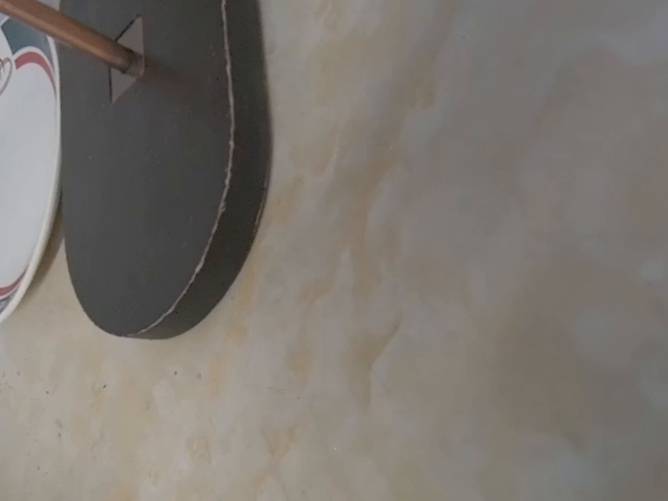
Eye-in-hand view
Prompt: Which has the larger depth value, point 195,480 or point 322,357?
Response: point 195,480

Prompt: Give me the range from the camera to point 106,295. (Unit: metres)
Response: 0.202 m

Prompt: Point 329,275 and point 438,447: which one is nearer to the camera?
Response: point 438,447

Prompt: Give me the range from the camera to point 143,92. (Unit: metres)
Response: 0.196 m

